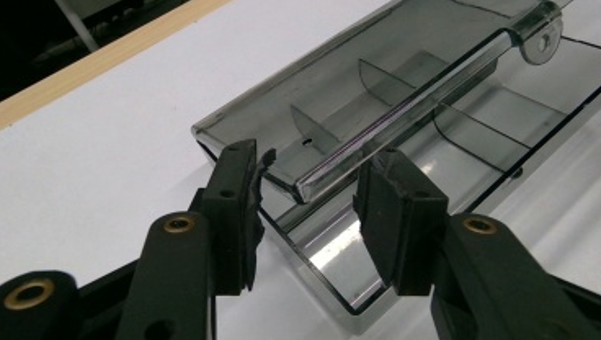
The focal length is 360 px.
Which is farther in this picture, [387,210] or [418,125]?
[418,125]

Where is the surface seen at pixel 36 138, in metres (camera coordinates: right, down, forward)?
(-0.225, -0.027, 0.290)

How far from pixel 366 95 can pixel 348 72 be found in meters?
0.02

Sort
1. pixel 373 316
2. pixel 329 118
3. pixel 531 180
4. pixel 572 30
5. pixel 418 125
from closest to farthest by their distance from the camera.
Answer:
pixel 373 316 < pixel 531 180 < pixel 418 125 < pixel 329 118 < pixel 572 30

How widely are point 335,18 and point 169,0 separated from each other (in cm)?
192.9

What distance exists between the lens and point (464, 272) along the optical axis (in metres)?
0.06

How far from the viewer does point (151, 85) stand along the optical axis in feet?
1.01

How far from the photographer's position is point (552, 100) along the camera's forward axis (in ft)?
0.73

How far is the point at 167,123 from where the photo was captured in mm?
273

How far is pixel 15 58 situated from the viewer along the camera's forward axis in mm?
1266

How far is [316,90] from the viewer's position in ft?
0.76

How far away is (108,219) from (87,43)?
4.952ft

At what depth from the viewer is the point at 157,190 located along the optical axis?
9.14 inches

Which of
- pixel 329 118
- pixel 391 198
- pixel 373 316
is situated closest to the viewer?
pixel 391 198

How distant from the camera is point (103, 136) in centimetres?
27.6

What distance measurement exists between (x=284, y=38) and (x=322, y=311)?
9.39 inches

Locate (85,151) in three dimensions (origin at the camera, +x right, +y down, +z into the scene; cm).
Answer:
(-16.8, -1.5, 26.8)

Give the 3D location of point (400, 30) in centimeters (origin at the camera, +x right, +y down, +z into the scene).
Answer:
(6.5, -9.1, 23.1)

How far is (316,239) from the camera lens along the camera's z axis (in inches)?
7.52

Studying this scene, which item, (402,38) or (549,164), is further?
(402,38)

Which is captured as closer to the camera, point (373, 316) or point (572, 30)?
point (373, 316)

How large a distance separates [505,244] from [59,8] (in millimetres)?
1687

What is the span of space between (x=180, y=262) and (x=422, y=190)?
52 millimetres
